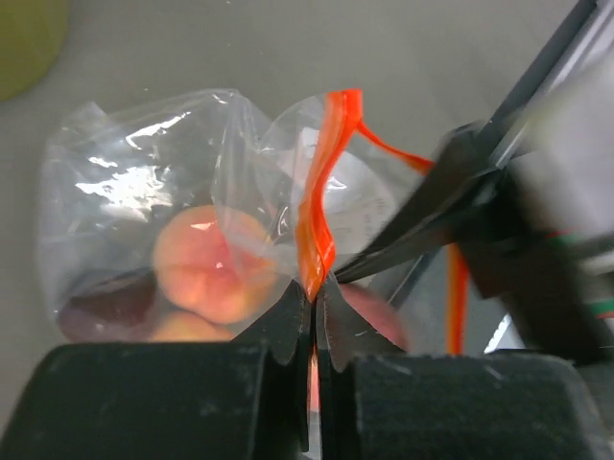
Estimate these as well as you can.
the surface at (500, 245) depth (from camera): 16 cm.
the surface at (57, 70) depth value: 25 cm.
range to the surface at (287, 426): 6 cm.
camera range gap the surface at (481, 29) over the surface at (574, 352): 29 cm.
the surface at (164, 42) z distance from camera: 28 cm.
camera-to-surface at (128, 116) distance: 27 cm.
